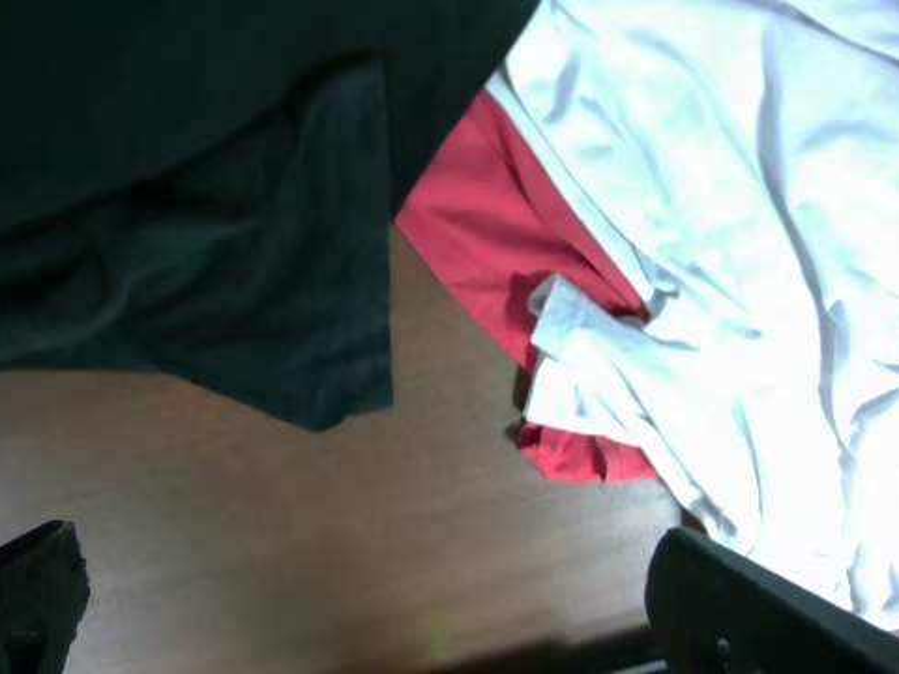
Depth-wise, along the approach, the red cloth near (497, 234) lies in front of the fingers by 24cm.
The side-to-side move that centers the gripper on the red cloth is 7cm right.
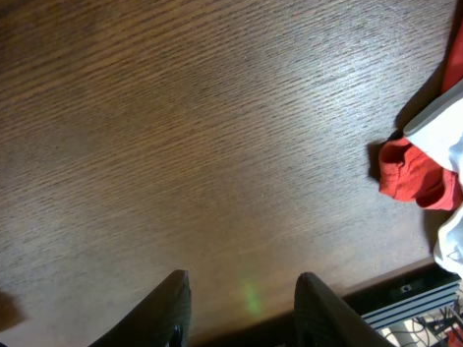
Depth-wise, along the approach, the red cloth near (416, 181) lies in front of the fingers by 11cm.
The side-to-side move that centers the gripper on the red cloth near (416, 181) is 11cm right.
